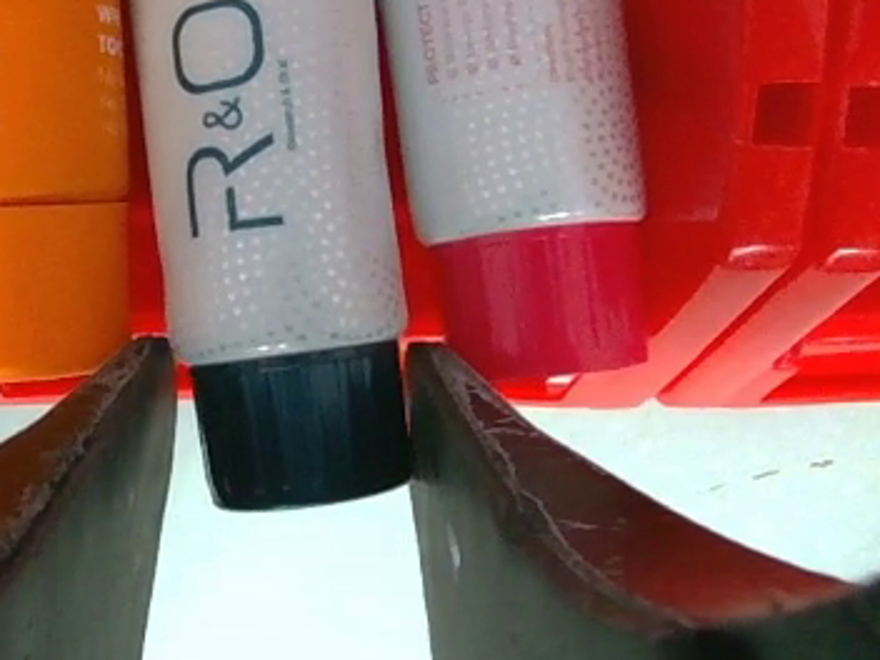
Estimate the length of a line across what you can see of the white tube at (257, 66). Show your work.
Physical size ≈ 3.0 cm
Endpoints: (141, 76), (376, 56)
Size in pixels = sqrt((376 - 141)^2 + (76 - 56)^2) = 236 px
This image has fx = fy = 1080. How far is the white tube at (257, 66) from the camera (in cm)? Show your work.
Distance = focal length * physical size / size in pixels = 1080 * 3.0 / 236 = 13.7 cm
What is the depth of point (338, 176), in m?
0.133
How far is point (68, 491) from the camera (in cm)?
9.4
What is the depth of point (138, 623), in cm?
13.4
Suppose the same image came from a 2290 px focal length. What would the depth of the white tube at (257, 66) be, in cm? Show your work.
Distance = focal length * physical size / size in pixels = 2290 * 3.0 / 236 = 29.1 cm
